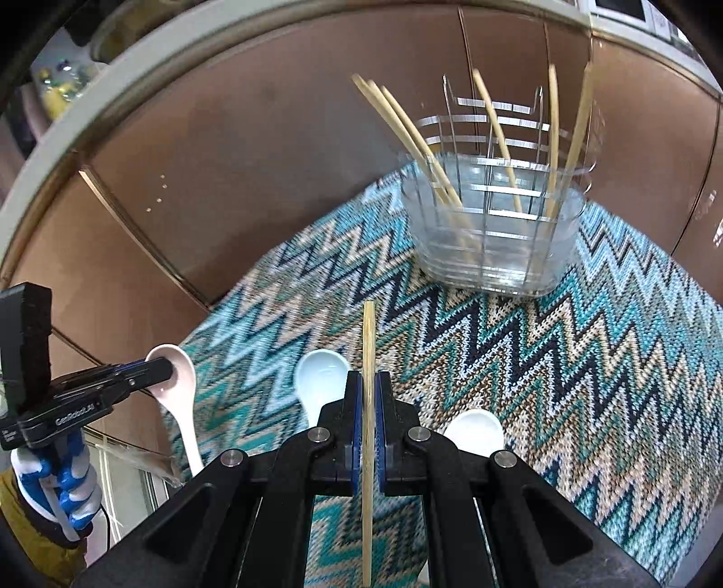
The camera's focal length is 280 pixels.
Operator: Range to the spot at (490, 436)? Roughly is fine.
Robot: 6 inches, roughly.
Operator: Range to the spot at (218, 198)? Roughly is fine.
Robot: 12 inches, roughly.
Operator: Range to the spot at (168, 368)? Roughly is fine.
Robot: 7 inches, roughly.
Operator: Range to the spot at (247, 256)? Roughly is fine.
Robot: 15 inches, roughly.
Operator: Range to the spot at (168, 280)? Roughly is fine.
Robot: 13 inches, roughly.
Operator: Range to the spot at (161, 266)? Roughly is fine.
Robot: 12 inches, roughly.
